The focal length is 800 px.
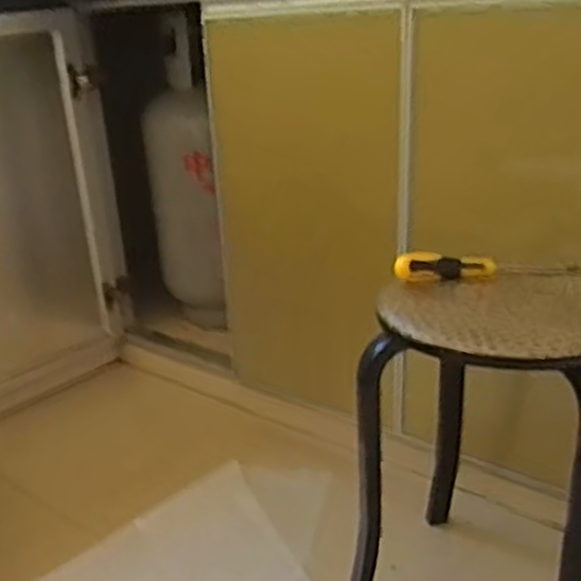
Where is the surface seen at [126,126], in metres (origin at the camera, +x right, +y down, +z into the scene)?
(-0.382, -0.369, 1.897)

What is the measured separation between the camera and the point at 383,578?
1147mm

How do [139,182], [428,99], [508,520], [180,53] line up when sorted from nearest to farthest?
[508,520]
[428,99]
[180,53]
[139,182]

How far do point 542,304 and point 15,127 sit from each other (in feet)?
4.492

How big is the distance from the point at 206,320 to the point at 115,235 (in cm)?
28.6

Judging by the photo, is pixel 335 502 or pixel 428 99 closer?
pixel 335 502

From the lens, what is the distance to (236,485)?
1.340m

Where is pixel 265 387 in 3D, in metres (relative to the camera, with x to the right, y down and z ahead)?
(-0.052, 0.199, 1.603)

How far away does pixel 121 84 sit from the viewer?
1866 mm

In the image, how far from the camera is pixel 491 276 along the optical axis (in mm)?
951

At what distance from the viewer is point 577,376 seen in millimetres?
791

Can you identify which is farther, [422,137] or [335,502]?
[422,137]

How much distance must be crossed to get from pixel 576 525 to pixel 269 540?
1.686ft

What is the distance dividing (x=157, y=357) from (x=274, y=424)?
1.478 ft

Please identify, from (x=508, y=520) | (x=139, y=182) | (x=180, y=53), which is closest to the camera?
(x=508, y=520)

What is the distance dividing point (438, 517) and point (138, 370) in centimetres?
84.9

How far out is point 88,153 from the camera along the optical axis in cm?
169.5

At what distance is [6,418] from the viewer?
5.546 ft

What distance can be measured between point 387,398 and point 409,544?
0.239m

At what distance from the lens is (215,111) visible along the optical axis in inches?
57.50

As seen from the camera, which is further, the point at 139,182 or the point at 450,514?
the point at 139,182

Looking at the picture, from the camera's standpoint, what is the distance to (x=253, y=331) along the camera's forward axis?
62.31 inches

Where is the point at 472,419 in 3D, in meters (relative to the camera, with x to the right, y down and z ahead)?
(0.312, 0.227, 1.392)
